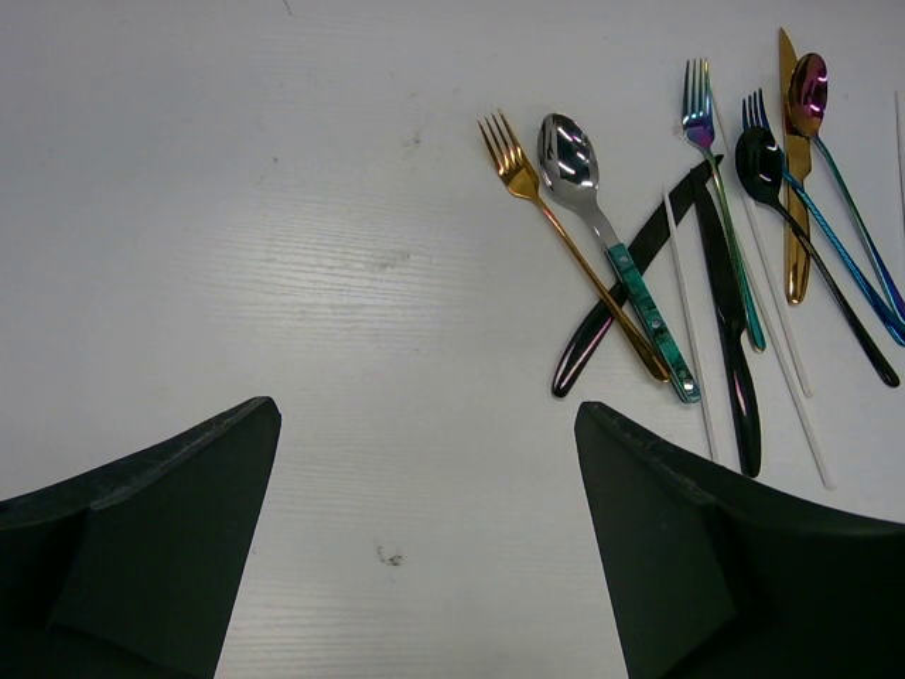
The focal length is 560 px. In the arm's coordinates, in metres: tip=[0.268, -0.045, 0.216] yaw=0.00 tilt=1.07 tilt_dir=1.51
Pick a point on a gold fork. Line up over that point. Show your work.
Gold fork: pixel (516, 173)
Going straight down, the gripper lands at: (399, 434)
Gap right in the picture ≈ 0.075 m
Gap up in the picture ≈ 0.175 m
Picture right, in the arm's axes = (cos(yaw), sin(yaw)) = (cos(0.00), sin(0.00)) = (1.000, 0.000)
Picture up, in the arm's axes = (-sin(yaw), cos(yaw)) = (0.000, 1.000)
Move = gap right * picture right + gap up * picture up = 0.075 * (1.000, 0.000) + 0.175 * (0.000, 1.000) = (0.075, 0.175) m
Goal = tip + move = (0.268, -0.045) + (0.075, 0.175) = (0.343, 0.130) m
Length of the move = sqrt(0.075^2 + 0.175^2) = 0.190 m
Lined up before moving (within 0.02 m)? 0.190 >= 0.02, so no
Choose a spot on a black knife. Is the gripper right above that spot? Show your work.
Black knife: pixel (652, 236)
Going straight down, the gripper lands at: (399, 434)
Gap right in the picture ≈ 0.169 m
Gap up in the picture ≈ 0.135 m
Picture right, in the arm's axes = (cos(yaw), sin(yaw)) = (cos(0.00), sin(0.00)) = (1.000, 0.000)
Picture up, in the arm's axes = (-sin(yaw), cos(yaw)) = (0.000, 1.000)
Move = gap right * picture right + gap up * picture up = 0.169 * (1.000, 0.000) + 0.135 * (0.000, 1.000) = (0.169, 0.135) m
Goal = tip + move = (0.268, -0.045) + (0.169, 0.135) = (0.437, 0.090) m
Length of the move = sqrt(0.169^2 + 0.135^2) = 0.216 m
Lined up (within 0.02 m)? 0.216 >= 0.02, so no
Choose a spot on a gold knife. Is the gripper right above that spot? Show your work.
Gold knife: pixel (796, 144)
Going straight down, the gripper lands at: (399, 434)
Gap right in the picture ≈ 0.285 m
Gap up in the picture ≈ 0.212 m
Picture right, in the arm's axes = (cos(yaw), sin(yaw)) = (cos(0.00), sin(0.00)) = (1.000, 0.000)
Picture up, in the arm's axes = (-sin(yaw), cos(yaw)) = (0.000, 1.000)
Move = gap right * picture right + gap up * picture up = 0.285 * (1.000, 0.000) + 0.212 * (0.000, 1.000) = (0.285, 0.212) m
Goal = tip + move = (0.268, -0.045) + (0.285, 0.212) = (0.553, 0.167) m
Length of the move = sqrt(0.285^2 + 0.212^2) = 0.355 m
Lined up (within 0.02 m)? 0.355 >= 0.02, so no
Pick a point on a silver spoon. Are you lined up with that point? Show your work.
Silver spoon: pixel (570, 173)
Going straight down, the gripper lands at: (399, 434)
Gap right in the picture ≈ 0.107 m
Gap up in the picture ≈ 0.170 m
Picture right, in the arm's axes = (cos(yaw), sin(yaw)) = (cos(0.00), sin(0.00)) = (1.000, 0.000)
Picture up, in the arm's axes = (-sin(yaw), cos(yaw)) = (0.000, 1.000)
Move = gap right * picture right + gap up * picture up = 0.107 * (1.000, 0.000) + 0.170 * (0.000, 1.000) = (0.107, 0.170) m
Goal = tip + move = (0.268, -0.045) + (0.107, 0.170) = (0.375, 0.125) m
Length of the move = sqrt(0.107^2 + 0.170^2) = 0.201 m
Lined up (within 0.02 m)? 0.201 >= 0.02, so no
